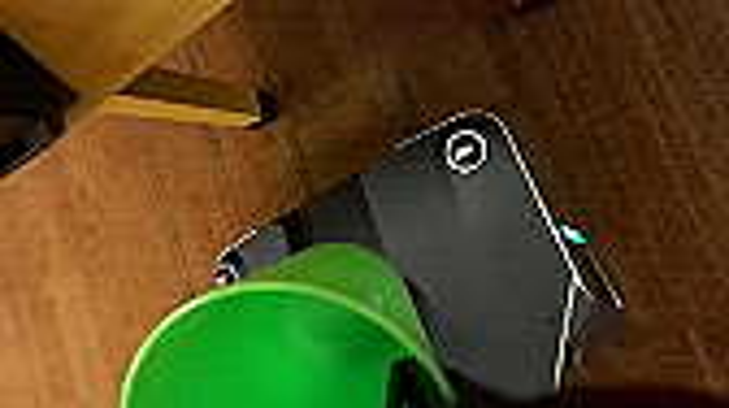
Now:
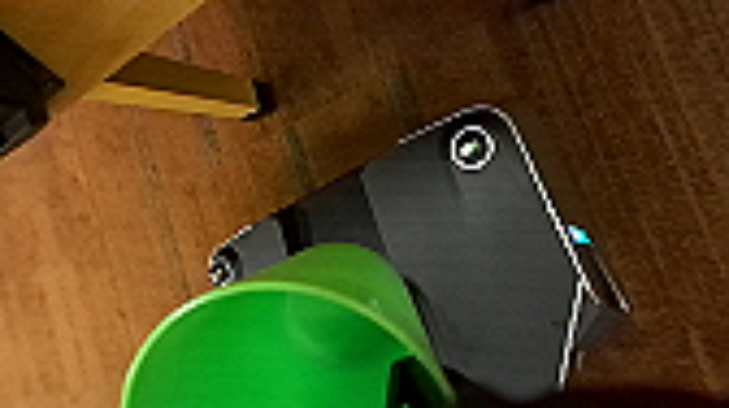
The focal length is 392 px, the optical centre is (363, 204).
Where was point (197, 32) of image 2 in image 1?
[201, 44]
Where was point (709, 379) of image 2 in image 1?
[708, 375]
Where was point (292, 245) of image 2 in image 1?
[295, 248]
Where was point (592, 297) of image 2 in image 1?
[587, 296]
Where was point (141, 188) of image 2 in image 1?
[147, 197]
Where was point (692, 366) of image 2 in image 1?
[691, 363]
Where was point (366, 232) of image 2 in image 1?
[366, 234]
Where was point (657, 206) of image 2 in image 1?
[652, 205]
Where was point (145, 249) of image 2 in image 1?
[152, 257]
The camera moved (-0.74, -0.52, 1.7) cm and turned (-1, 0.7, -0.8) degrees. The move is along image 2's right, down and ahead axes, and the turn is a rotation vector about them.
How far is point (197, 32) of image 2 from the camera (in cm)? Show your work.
In image 1: (201, 44)
Lens distortion: small
With the camera's turn undone = (201, 44) rotated by (1, -0.7, 0.8) degrees = (196, 33)
Shift in x = 196 − 197 = -1 px, too small to triangulate
Depth by eye ≈ 114.8 cm
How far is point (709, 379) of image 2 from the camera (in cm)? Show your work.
In image 1: (708, 375)
Lens distortion: small
With the camera's turn undone = (708, 375) rotated by (1, -0.7, 0.8) degrees = (695, 370)
Shift in x = 695 − 709 = -14 px
Pixels from centre = 695 − 363 = 332 px
Depth = (focal length × move right − pixels from centre × move ahead) / shift = (392 × (-0.74) − 332 × 1.7) / (-14) = (-290.08 − 564.4) / (-14) = -854.48 / (-14) = 61.0 cm
